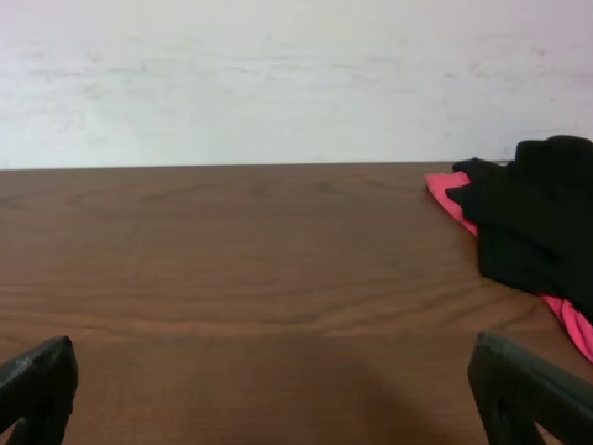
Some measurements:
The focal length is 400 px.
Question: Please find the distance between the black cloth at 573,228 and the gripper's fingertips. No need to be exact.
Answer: That's about 42 centimetres.

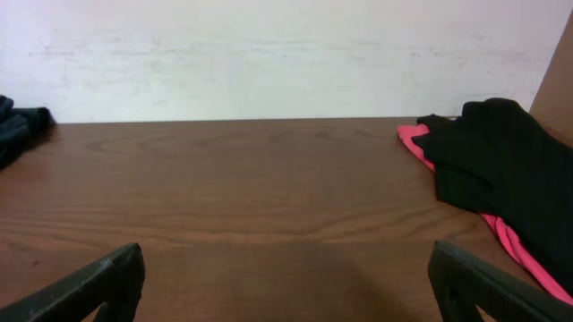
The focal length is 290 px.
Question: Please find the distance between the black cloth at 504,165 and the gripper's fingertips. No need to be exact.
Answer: That's about 42 centimetres.

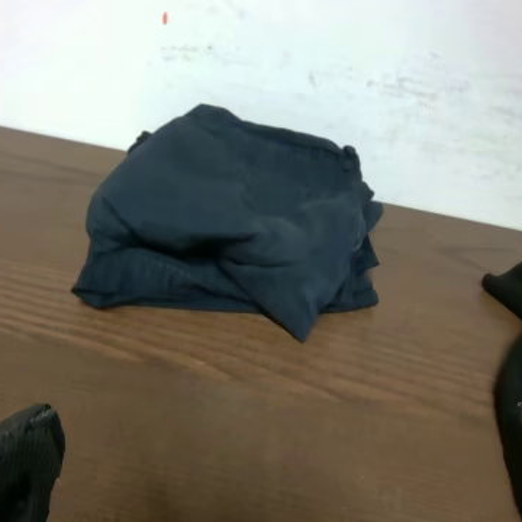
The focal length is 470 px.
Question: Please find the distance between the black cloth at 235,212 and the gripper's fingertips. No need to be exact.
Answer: That's about 26 centimetres.

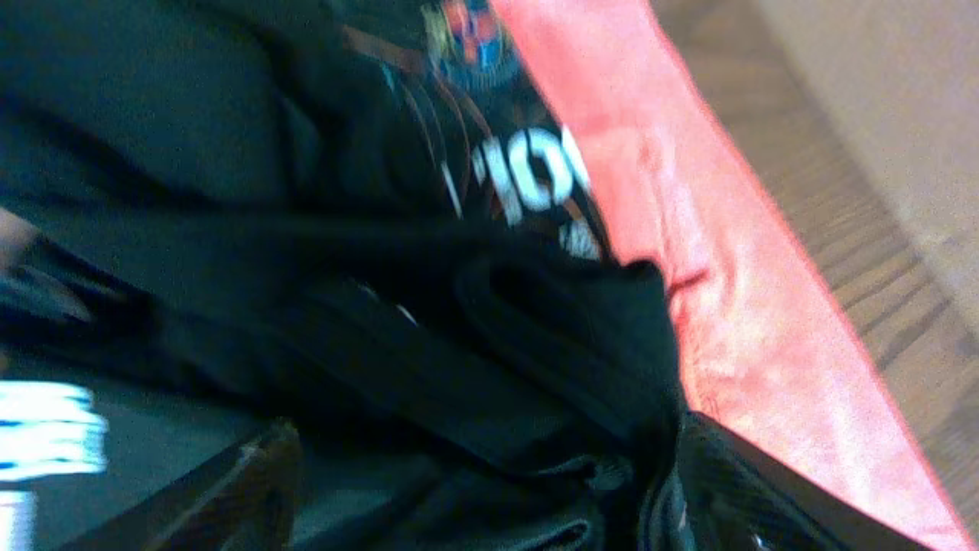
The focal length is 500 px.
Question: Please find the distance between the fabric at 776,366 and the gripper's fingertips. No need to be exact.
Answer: That's about 19 centimetres.

